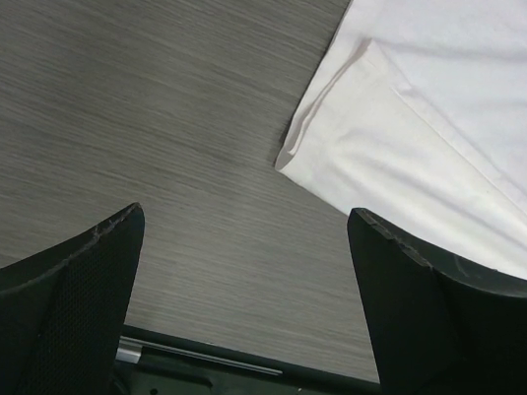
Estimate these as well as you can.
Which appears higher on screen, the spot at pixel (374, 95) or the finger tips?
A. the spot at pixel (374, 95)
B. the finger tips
A. the spot at pixel (374, 95)
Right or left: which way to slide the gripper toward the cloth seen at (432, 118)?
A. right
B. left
A. right
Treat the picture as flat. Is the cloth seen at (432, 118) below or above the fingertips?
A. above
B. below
A. above
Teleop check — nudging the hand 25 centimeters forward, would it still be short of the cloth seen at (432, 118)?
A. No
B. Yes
A. No
